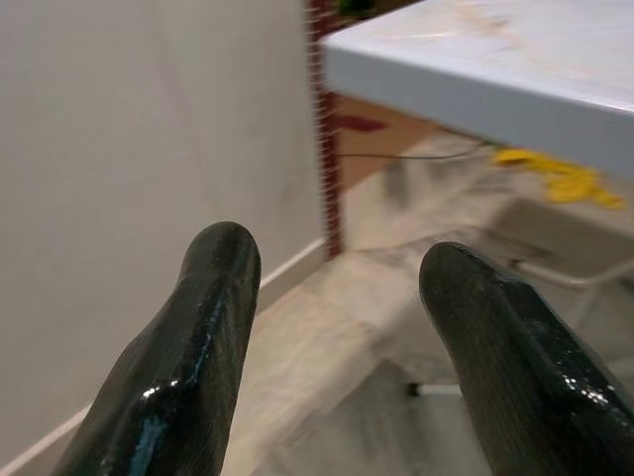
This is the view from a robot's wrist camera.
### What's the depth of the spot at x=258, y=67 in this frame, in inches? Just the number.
32.6

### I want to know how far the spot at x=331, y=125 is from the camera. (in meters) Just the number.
1.012

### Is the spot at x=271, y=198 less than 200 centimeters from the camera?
Yes.

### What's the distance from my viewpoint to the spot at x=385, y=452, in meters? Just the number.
0.819

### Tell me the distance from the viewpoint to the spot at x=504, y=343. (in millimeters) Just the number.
67

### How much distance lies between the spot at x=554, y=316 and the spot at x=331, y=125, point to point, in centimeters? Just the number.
99.0

